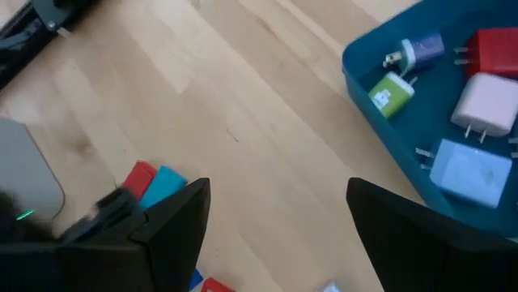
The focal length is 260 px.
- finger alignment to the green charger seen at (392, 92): Right: 12 cm, then up: 1 cm
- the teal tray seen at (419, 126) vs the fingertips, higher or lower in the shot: Higher
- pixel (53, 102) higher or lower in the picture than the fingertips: Higher
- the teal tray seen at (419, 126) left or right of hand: Right
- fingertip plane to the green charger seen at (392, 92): 16 cm
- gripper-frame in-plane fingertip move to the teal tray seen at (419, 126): Right: 16 cm, then down: 2 cm
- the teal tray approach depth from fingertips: 16 cm
